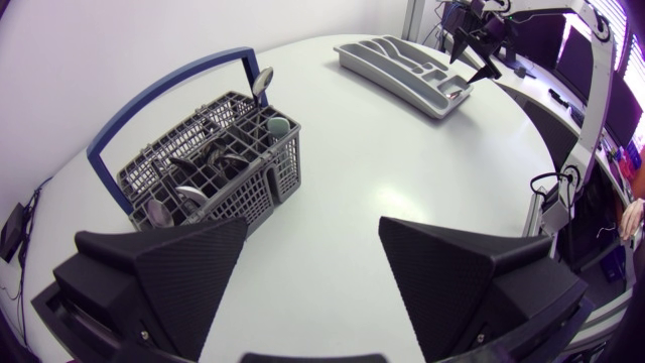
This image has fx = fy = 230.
1. Give me the range from the camera to point (196, 12).
47.8 cm
2. Relative to the camera, is point (437, 91) nearer than point (287, 254)? Answer yes or no.
no
3. Please tell me the depth of point (324, 212) as seen from the camera.
32.8 cm
4. Which sits closer to the camera, point (496, 73) or point (168, 183), in this frame?
point (168, 183)
